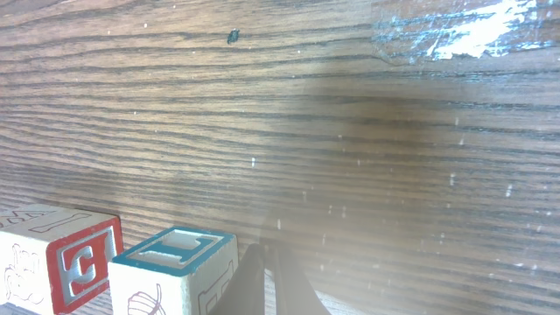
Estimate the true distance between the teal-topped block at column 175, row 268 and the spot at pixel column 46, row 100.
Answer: about 0.109 m
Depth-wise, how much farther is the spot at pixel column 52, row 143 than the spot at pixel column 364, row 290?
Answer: about 0.045 m
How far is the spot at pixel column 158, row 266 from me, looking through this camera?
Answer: about 0.083 m
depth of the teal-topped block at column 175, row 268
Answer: about 0.082 m
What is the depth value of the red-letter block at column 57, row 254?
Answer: about 0.101 m
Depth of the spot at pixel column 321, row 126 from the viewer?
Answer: about 0.087 m
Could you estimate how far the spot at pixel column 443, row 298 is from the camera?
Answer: about 0.081 m
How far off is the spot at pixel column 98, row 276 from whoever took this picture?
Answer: about 0.116 m
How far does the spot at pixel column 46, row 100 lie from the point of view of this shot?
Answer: about 0.131 m
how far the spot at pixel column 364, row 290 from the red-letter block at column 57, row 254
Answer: about 0.108 m
